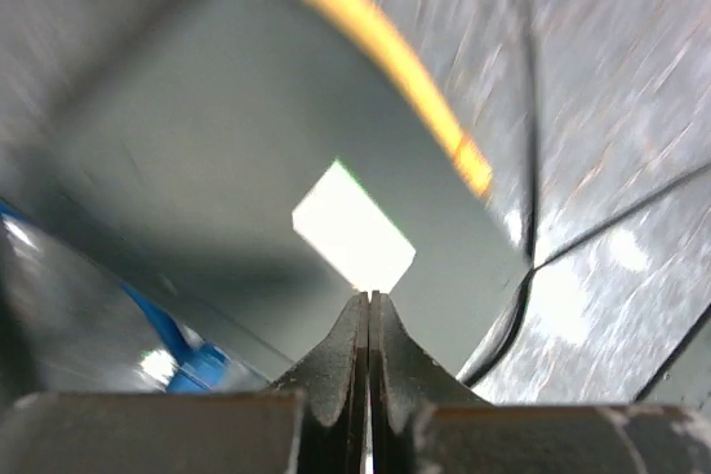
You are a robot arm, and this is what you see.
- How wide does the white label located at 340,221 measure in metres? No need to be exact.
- 0.02 m.
